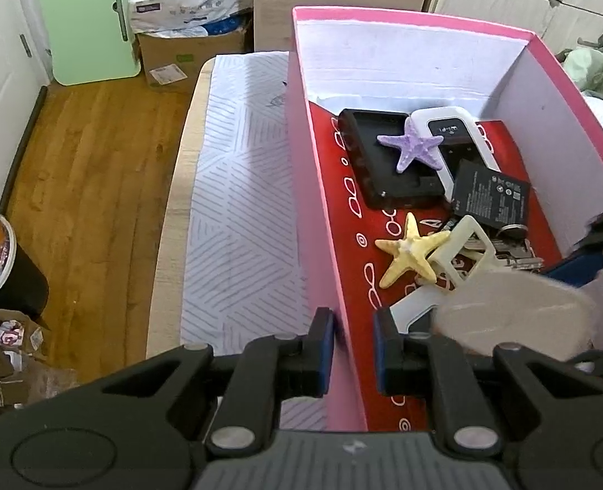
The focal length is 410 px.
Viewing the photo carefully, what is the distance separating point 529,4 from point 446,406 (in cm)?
124.0

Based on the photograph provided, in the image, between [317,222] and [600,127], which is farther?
[600,127]

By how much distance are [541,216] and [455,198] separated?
0.087 m

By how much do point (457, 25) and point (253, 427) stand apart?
32.4cm

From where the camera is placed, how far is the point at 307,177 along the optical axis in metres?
0.221

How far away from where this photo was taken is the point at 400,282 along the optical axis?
0.873 feet

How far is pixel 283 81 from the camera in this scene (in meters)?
0.381

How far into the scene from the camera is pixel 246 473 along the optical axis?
2.21 inches

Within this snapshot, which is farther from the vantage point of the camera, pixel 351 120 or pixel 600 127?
pixel 351 120

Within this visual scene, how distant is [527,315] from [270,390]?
0.154 m

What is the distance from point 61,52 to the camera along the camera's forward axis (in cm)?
121.8

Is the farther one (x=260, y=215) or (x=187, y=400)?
(x=260, y=215)

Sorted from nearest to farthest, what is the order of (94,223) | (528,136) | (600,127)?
1. (600,127)
2. (528,136)
3. (94,223)

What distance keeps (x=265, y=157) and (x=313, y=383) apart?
26.3cm

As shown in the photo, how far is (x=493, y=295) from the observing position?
0.646 feet

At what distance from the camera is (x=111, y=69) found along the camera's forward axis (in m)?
1.307

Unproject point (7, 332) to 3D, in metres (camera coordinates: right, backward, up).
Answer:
(-0.723, -0.817, -0.218)

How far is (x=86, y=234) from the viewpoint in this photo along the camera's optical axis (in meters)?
1.068

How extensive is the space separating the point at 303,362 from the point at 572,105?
0.291 metres

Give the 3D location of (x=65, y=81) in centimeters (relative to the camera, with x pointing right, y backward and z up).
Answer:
(-91.8, -131.9, 59.8)

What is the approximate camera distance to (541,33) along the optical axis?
986 mm

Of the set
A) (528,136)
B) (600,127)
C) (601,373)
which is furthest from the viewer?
(528,136)

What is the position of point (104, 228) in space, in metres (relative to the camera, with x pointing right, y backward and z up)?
(-0.555, -1.078, 0.039)
